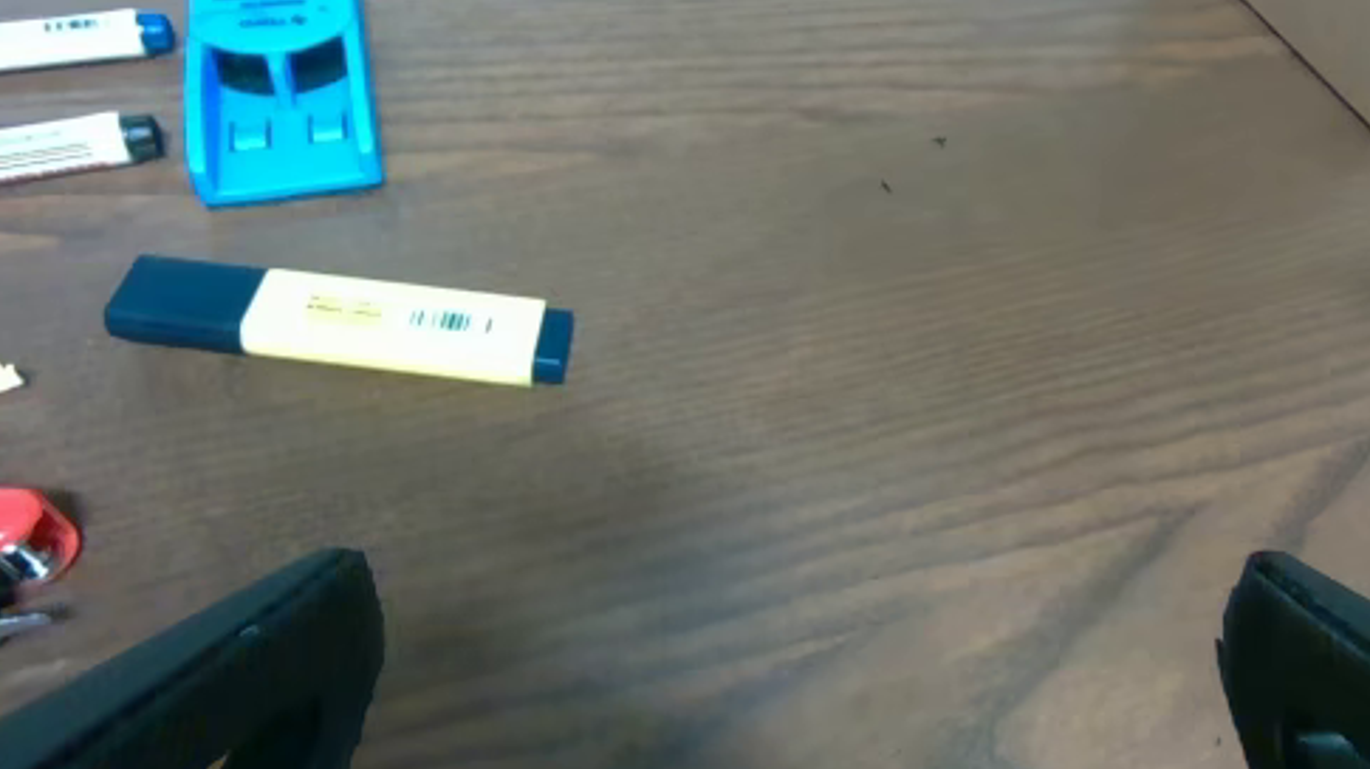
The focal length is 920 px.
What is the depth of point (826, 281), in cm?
29.8
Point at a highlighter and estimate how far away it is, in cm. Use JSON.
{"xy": [187, 303], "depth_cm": 23.5}
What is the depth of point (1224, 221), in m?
0.352
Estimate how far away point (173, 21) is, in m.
0.334
